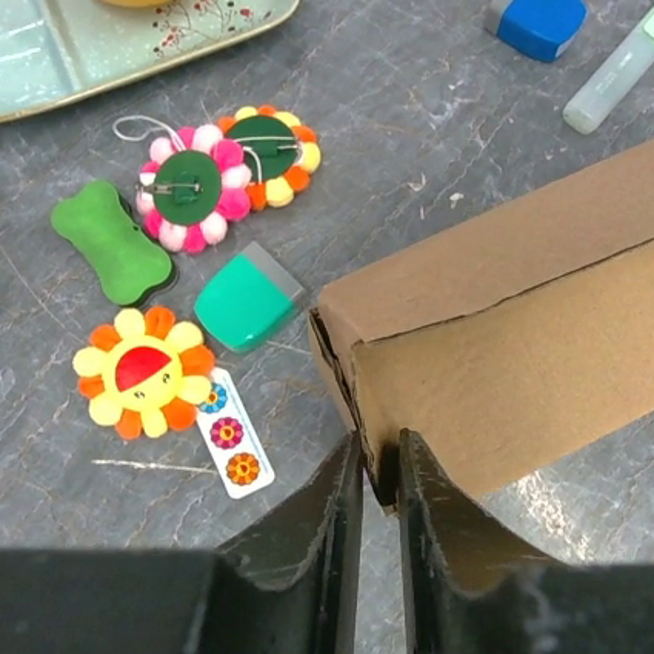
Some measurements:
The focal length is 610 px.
Measured from the fingertips, the blue eraser is 33 centimeters away.
The highlighter @ x=602, y=93 lies roughly 31 centimeters from the fingertips.
